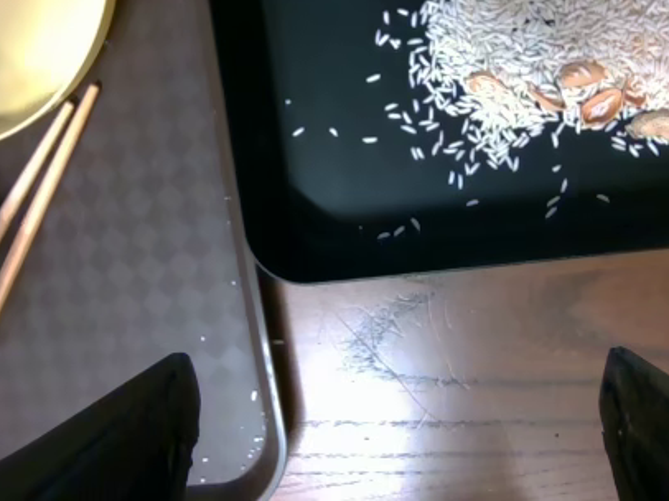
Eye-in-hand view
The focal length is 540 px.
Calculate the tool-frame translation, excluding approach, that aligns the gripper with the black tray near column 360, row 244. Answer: left: 1.5 cm, down: 5.5 cm
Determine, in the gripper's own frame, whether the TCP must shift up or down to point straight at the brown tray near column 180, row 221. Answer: down
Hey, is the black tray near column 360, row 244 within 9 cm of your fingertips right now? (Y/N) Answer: N
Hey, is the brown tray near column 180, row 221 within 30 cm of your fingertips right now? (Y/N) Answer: Y
